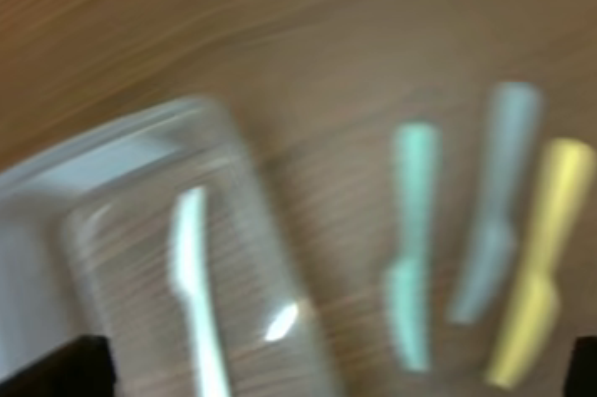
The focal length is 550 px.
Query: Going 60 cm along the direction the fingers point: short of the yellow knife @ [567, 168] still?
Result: No.
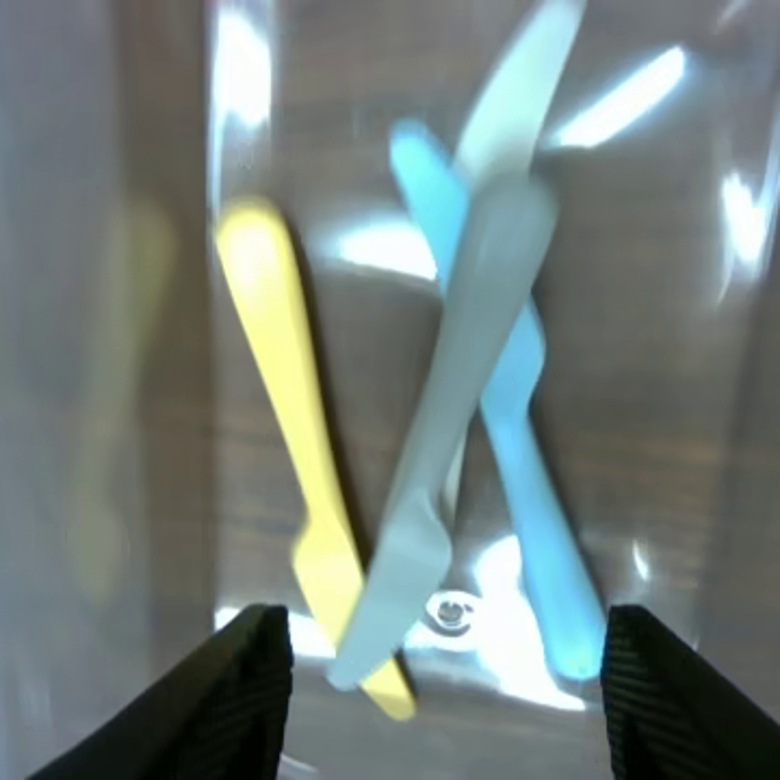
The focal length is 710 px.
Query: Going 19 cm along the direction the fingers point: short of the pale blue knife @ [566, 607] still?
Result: No.
